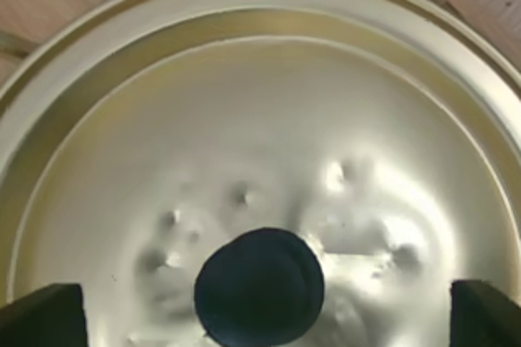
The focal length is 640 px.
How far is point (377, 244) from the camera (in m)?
0.16
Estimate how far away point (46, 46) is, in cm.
16.4
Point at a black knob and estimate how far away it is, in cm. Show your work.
Location: (258, 288)
Endpoints: (245, 234), (272, 345)
Apparent span = √((272 − 245)² + (345 − 234)²) = 114 px
Physical span ≈ 2.4 cm
Distance = focal length × physical span / apparent span = 640 × 2.4 / 114 = 13.5 cm
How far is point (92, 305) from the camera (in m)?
0.16
